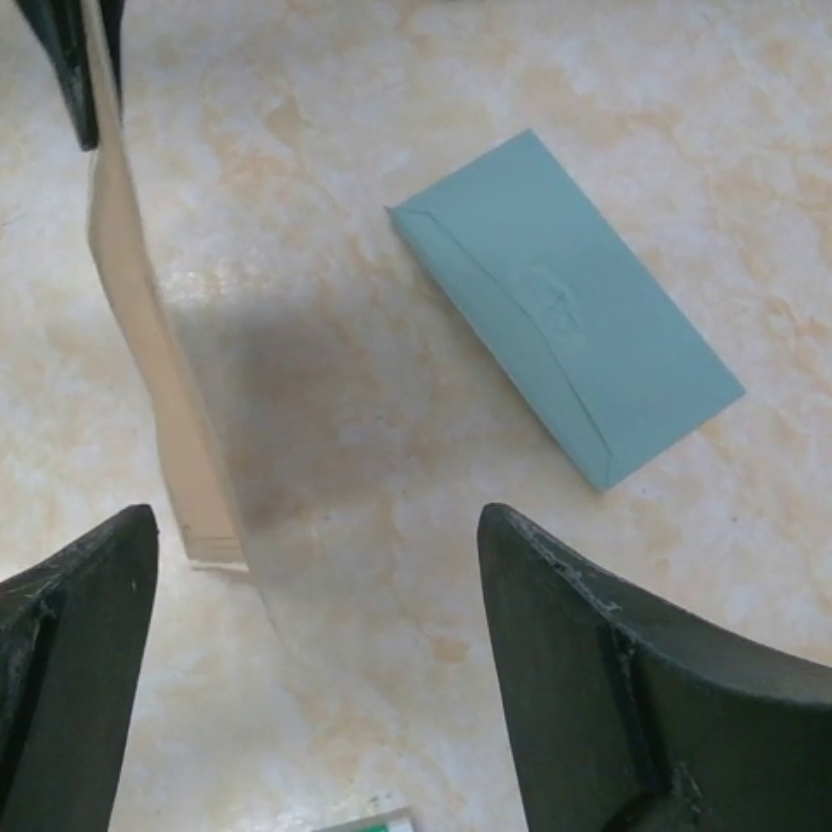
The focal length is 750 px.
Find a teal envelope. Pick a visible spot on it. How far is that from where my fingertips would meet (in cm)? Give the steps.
Where the fingertips would meet: pixel (316, 524), depth: about 14.9 cm
Teal envelope: pixel (614, 368), depth: about 45.8 cm
Forward = object depth - fingertip depth = 45.8 - 14.9 = 30.9 cm
Right of the fingertips: about 17.4 cm
Down from the fingertips: about -5.3 cm
Straight-line distance = sqrt(forward^2 + right^2 + down^2) = sqrt(30.9^2 + 17.4^2 + (-5.3)^2) = 35.9 cm
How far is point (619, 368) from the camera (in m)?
0.458
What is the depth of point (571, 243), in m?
0.479
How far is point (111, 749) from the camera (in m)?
0.116
